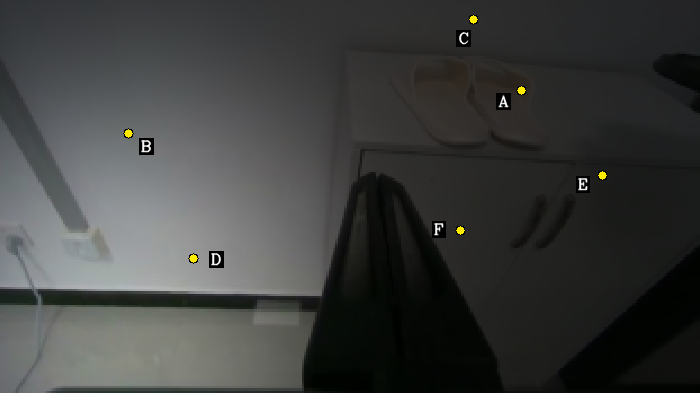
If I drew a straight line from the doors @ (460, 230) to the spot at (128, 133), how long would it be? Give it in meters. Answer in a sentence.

From the doors @ (460, 230) to the spot at (128, 133) it is 0.67 m.

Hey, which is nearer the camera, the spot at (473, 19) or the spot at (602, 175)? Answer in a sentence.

Comparing the spot at (473, 19) and the spot at (602, 175), the smaller distance from the camera belongs to the spot at (602, 175).

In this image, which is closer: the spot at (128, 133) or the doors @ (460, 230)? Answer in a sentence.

Comparing the spot at (128, 133) with the doors @ (460, 230), the nearer to the camera is the doors @ (460, 230).

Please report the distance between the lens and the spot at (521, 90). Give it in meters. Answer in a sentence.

Looking through the camera, the spot at (521, 90) is about 0.52 m away.

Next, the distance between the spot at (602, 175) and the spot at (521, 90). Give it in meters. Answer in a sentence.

The straight-line distance between the spot at (602, 175) and the spot at (521, 90) is 0.16 m.

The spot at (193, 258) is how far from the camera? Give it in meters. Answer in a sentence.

From the viewpoint of this photo, the spot at (193, 258) is 0.97 m away.

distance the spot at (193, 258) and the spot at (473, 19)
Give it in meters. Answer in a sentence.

The Euclidean distance from the spot at (193, 258) to the spot at (473, 19) measures 0.87 m.

